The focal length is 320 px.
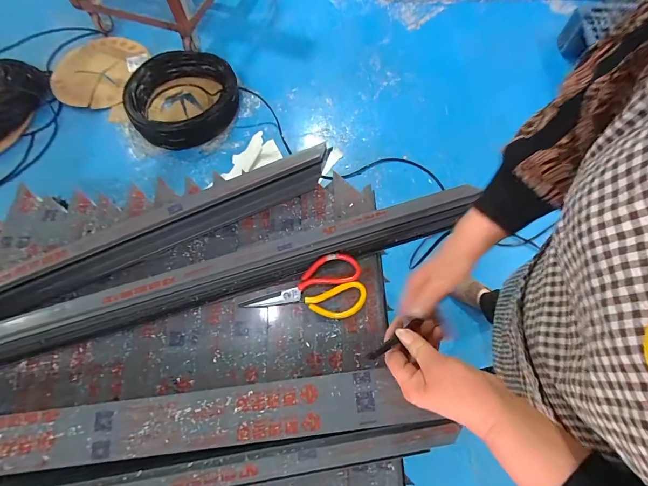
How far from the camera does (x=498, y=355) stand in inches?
24.56

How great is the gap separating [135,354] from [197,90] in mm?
1303

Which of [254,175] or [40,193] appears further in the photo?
[40,193]

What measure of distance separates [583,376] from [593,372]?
2.8cm

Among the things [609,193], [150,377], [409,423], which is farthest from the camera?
[150,377]

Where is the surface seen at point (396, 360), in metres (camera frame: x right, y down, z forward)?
(0.074, 0.121, 0.333)

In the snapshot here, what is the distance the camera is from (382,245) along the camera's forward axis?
0.577 metres

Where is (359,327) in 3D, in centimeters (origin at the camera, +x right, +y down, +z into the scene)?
(5.9, 14.1, 54.0)

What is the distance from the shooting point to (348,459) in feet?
1.356

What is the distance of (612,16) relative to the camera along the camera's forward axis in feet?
4.592

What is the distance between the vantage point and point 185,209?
1.802 ft

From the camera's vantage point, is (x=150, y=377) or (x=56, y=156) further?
(x=56, y=156)

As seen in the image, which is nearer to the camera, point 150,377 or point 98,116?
point 150,377

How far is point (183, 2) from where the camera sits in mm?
1372

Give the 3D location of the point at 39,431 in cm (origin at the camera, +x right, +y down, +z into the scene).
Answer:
(-37.7, 25.0, 43.0)

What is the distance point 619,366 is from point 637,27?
270mm

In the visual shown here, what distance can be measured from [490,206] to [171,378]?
20.83 inches

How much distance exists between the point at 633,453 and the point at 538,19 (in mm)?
2022

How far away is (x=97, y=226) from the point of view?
0.619m

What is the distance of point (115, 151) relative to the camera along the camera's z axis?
1.350 meters

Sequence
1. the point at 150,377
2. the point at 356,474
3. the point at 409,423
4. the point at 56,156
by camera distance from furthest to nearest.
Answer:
the point at 56,156 > the point at 150,377 > the point at 356,474 > the point at 409,423

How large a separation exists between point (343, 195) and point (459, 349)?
752mm

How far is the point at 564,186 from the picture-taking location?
34.1cm
